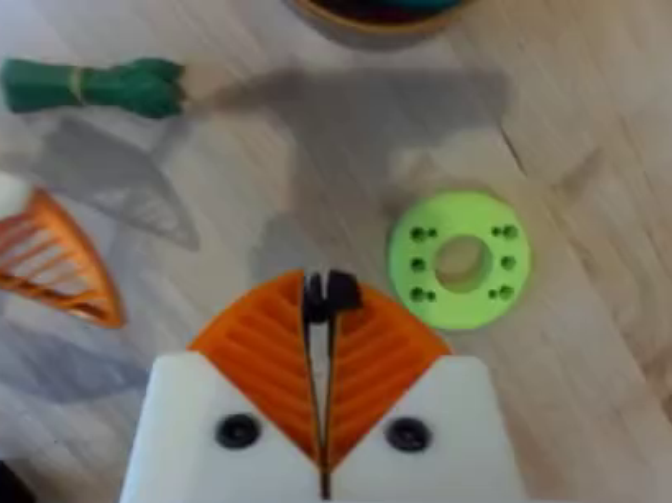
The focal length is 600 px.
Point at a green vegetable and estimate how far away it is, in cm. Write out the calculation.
Location: (92, 86)
Edges: (0, 88), (183, 88)
Apparent size = 183 - 0 = 183 px
True size ≈ 10.1 cm
Distance from the camera = focal length * true size / apparent size = 600 * 10.1 / 183 = 33.1 cm
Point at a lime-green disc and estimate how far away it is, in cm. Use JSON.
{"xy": [460, 260], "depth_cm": 39.4}
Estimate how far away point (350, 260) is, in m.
0.395
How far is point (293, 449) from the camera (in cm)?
12.9
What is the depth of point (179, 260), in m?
0.388
